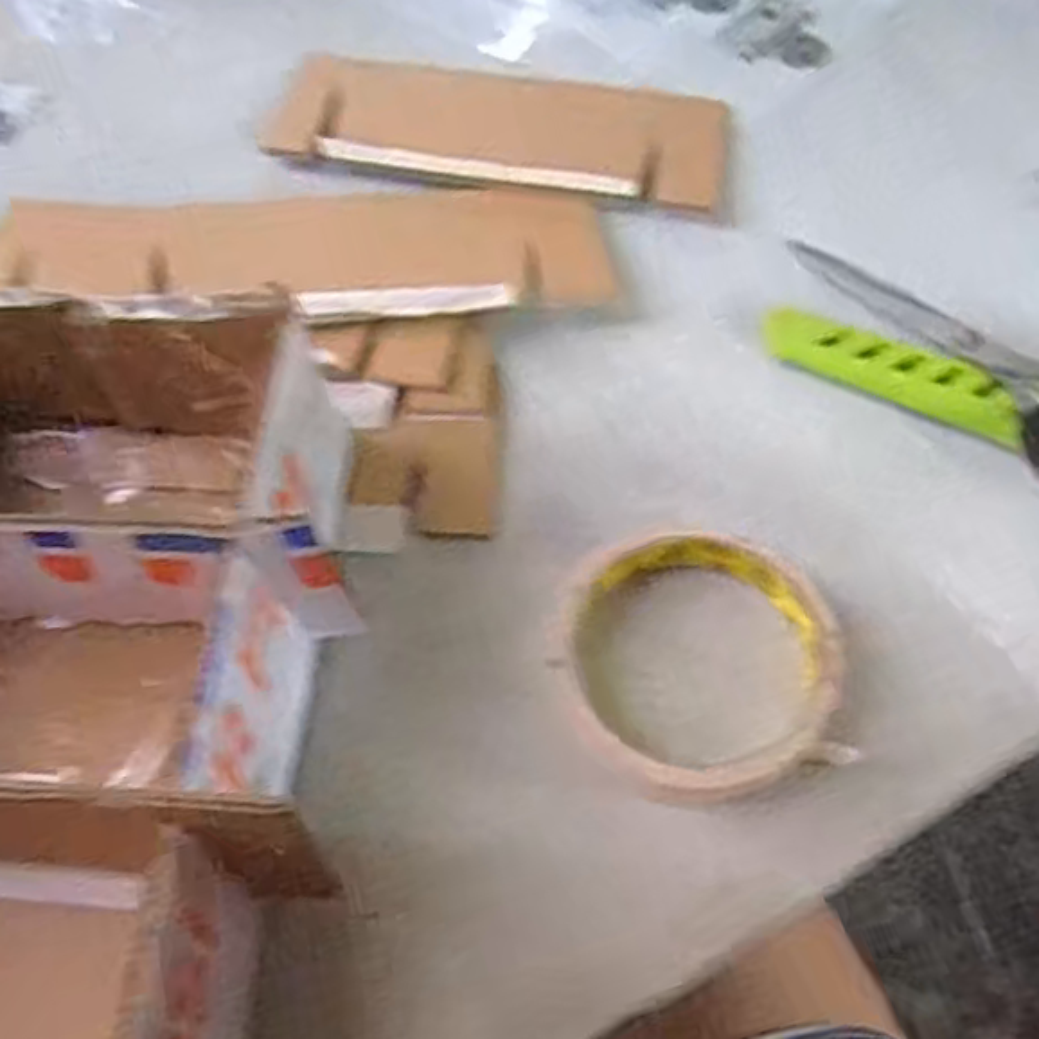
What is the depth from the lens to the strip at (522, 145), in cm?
47.2
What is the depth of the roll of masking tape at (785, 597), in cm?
35.1
